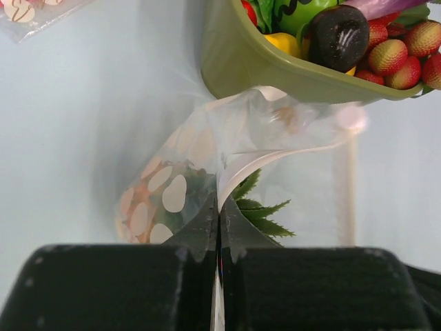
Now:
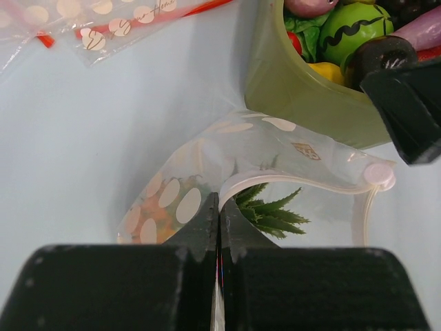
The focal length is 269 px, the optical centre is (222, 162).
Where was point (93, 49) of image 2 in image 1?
[20, 22]
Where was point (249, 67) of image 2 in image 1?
[204, 39]
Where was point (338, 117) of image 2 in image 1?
[296, 90]
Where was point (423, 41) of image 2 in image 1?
[373, 10]
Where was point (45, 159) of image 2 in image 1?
out of view
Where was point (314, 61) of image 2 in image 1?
[270, 31]
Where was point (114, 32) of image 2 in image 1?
[44, 0]
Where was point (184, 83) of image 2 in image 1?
[134, 59]
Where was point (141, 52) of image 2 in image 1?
[81, 25]
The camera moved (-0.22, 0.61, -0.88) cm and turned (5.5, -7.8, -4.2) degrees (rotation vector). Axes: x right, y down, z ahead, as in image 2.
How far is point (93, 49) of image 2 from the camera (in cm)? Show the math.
Same point in image 1: (20, 22)
Lens distortion: small
With the camera's turn undone = (20, 22) rotated by (-5.5, 7.8, 4.2) degrees = (88, 52)
Shift in x = 88 - 93 = -5 px, too small to triangulate
Depth ≈ 37.1 cm
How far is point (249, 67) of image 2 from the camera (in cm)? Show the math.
Same point in image 1: (204, 39)
Lens distortion: small
With the camera's turn undone = (204, 39) rotated by (-5.5, 7.8, 4.2) degrees = (248, 69)
Shift in y = 69 - 67 = 2 px, too small to triangulate
Depth ≈ 38.6 cm
